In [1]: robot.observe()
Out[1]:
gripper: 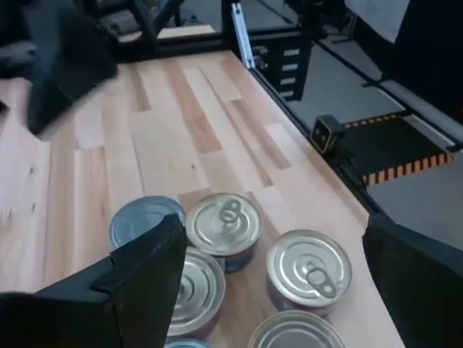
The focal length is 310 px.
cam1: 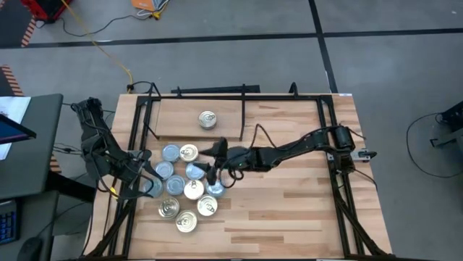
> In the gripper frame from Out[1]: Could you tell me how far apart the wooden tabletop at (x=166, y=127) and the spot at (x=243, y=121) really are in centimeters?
13.7
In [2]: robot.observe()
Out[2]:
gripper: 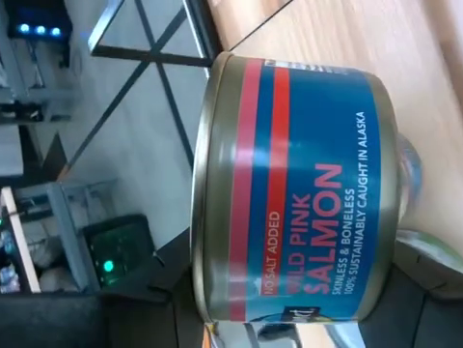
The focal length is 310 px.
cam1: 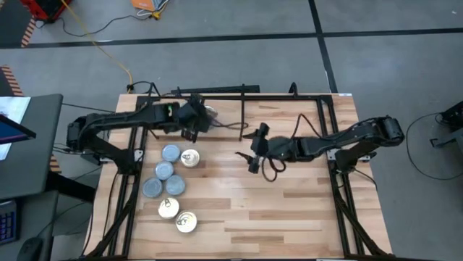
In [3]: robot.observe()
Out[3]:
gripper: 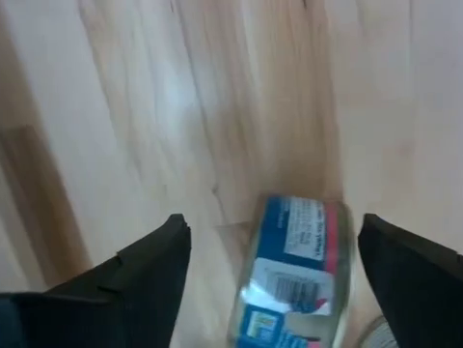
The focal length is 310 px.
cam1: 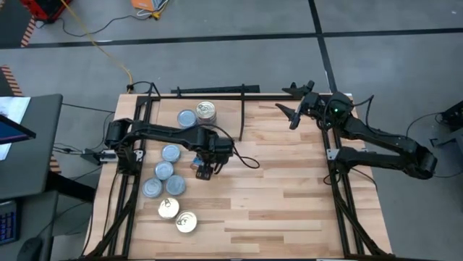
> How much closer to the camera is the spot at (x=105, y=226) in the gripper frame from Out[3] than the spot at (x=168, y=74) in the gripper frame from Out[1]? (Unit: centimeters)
48.4
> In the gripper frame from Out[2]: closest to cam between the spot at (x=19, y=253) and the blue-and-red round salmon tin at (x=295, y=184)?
blue-and-red round salmon tin at (x=295, y=184)
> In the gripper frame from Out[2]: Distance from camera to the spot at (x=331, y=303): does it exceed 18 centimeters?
No
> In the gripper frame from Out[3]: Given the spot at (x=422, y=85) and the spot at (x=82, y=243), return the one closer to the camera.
spot at (x=422, y=85)
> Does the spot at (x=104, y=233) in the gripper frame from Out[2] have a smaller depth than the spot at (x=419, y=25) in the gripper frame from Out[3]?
No
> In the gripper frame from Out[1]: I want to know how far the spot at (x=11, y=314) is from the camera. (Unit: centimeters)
3.8
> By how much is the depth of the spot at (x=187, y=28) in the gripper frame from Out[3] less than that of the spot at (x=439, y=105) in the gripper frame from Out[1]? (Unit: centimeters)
196.0
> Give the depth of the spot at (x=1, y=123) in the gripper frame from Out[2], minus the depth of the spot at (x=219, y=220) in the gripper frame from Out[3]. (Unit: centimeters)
278.6
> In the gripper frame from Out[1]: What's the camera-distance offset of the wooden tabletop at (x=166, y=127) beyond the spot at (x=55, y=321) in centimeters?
50.5
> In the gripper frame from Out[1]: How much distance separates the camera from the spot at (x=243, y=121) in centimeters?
56.7
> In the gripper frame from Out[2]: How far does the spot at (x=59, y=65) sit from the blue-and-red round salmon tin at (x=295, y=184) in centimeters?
361.7
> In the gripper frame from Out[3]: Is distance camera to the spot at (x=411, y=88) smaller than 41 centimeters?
Yes
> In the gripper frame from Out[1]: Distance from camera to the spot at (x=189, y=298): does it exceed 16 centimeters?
Yes
